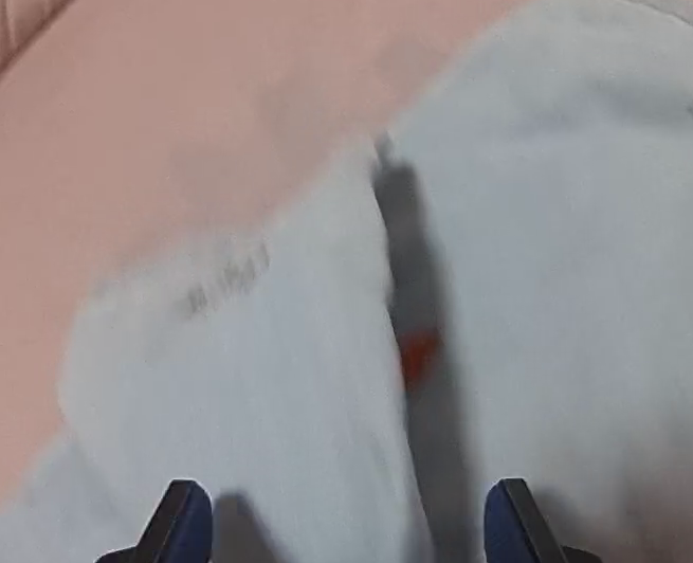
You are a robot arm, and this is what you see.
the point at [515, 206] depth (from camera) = 0.180 m
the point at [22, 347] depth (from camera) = 0.294 m
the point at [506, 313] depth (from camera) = 0.168 m
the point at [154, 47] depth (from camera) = 0.381 m
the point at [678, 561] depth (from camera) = 0.120 m
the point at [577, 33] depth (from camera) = 0.195 m
